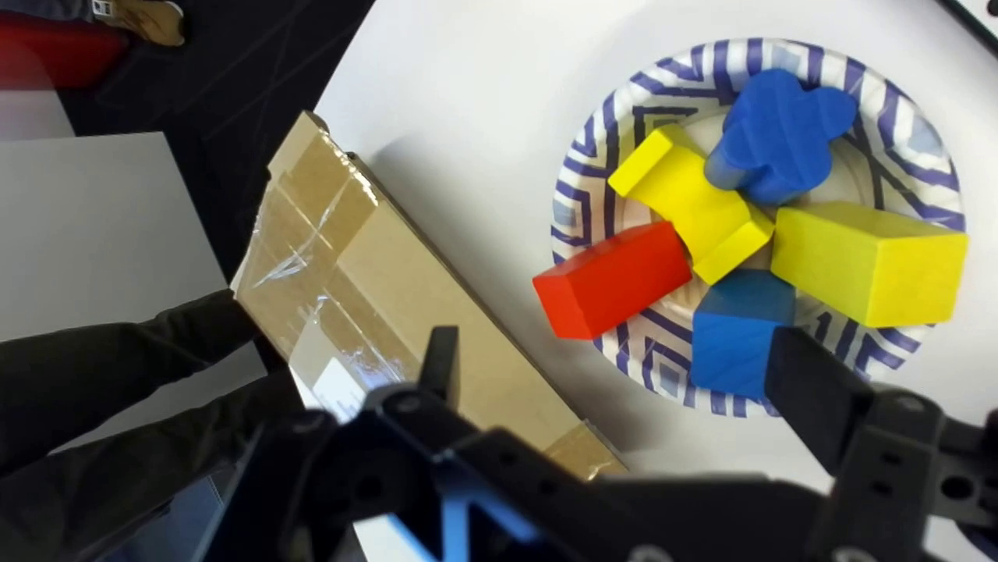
Not the length, the width: how wide is the blue lobed block seen at (780, 137)? Give it in cm. Answer in JSON.
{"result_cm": 3.7}
I need the actual distance from the cardboard box seen at (437, 288) to the notched yellow block seen at (693, 203), not the on-screen one. Give it in cm. Answer in JSON.
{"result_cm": 12.0}
What distance separates the cardboard box seen at (437, 288) from the camera? Give it in cm. Answer in JSON.
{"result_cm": 27.1}
